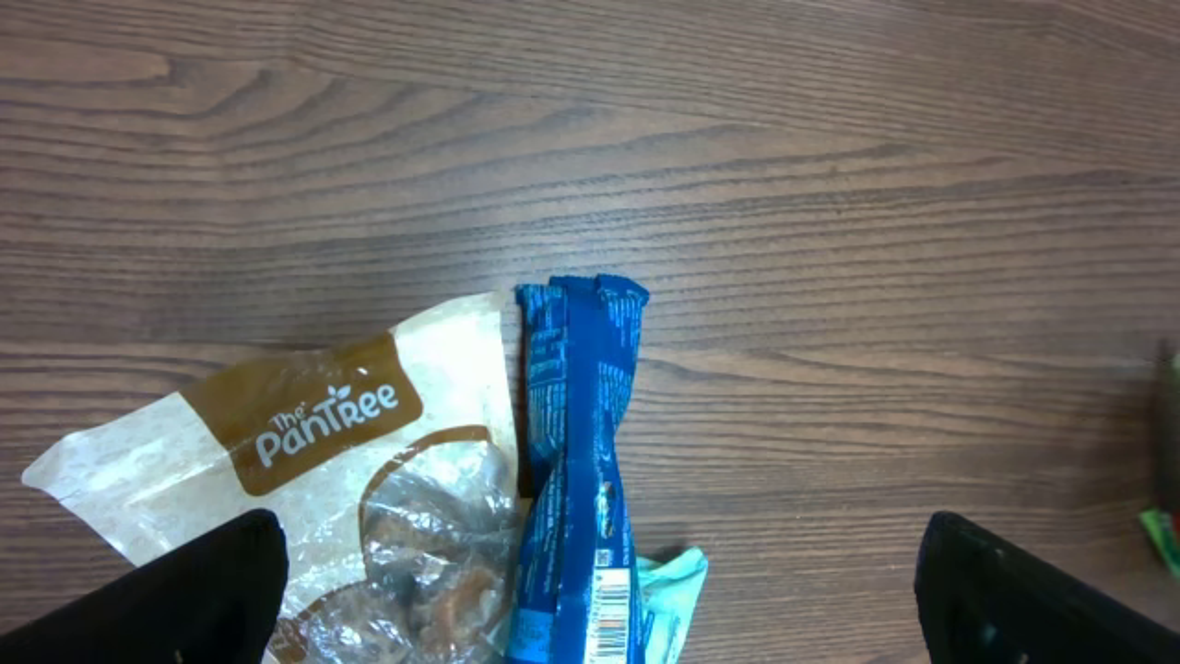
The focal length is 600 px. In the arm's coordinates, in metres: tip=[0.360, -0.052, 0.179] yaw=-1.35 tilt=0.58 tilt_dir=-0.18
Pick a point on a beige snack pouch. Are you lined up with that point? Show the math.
Beige snack pouch: pixel (351, 436)
Where the gripper would land: (494, 442)
Error right in the image ≈ -0.055 m
Error up in the image ≈ 0.004 m
Image right, in the arm's axes = (cos(yaw), sin(yaw)) = (cos(-1.35), sin(-1.35)) = (0.219, -0.976)
Image up, in the arm's axes = (-sin(yaw), cos(yaw)) = (0.976, 0.219)
Move = error right × image right + error up × image up = -0.055 × (0.219, -0.976) + 0.004 × (0.976, 0.219) = (-0.008, 0.055) m
New position = tip + move = (0.360, -0.052) + (-0.008, 0.055) = (0.352, 0.003) m
Length of the move = √((-0.008)² + 0.055²) = 0.056 m
Lined up (within 0.02 m)? 0.056 ≥ 0.02, so no
